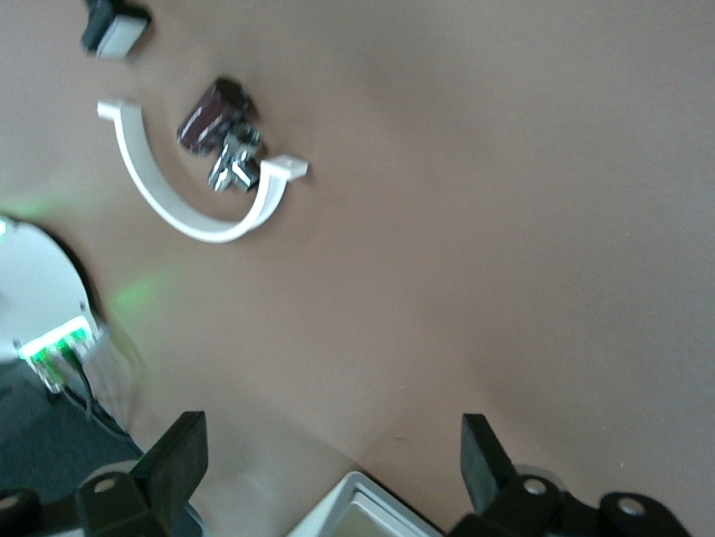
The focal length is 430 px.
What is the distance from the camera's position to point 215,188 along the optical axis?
0.355 m

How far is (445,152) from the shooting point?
276 mm

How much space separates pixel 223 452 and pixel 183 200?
0.362 metres

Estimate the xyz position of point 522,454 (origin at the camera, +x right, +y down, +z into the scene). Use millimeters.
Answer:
(135, 152, 361)

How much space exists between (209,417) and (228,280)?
0.776 feet

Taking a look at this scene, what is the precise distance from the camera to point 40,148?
18.04 inches

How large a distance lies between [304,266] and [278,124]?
4.62 inches

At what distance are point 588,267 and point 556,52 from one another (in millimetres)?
127

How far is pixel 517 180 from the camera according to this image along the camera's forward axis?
264 mm

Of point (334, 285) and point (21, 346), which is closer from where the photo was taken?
point (334, 285)

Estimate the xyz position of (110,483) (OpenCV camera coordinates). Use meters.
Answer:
(-0.061, 0.051, 0.105)

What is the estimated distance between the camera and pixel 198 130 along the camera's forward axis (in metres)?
0.322

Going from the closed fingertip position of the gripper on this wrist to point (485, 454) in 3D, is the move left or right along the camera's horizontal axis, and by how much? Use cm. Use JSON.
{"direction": "right", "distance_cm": 4.5}

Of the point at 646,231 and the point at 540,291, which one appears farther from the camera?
the point at 540,291

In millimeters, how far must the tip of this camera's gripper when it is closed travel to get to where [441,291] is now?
180

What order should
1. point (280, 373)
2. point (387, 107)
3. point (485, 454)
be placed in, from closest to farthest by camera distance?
1. point (485, 454)
2. point (387, 107)
3. point (280, 373)

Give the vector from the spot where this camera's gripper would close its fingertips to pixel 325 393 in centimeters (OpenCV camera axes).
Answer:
(-2.5, 5.8, 27.2)

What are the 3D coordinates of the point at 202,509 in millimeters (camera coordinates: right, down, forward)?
(-260, 388, 705)

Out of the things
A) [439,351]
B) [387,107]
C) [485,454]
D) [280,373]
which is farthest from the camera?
[280,373]

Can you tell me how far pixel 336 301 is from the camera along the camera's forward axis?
373 millimetres

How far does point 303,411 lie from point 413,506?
0.155 m

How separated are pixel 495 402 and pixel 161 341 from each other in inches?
15.59

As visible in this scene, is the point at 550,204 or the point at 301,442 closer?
the point at 550,204

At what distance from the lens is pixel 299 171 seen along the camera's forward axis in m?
0.316

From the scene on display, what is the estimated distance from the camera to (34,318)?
49.3 centimetres

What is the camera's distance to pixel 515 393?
0.335 metres

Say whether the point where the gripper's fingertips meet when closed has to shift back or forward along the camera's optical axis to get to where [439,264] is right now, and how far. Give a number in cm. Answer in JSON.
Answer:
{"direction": "forward", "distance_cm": 15.0}
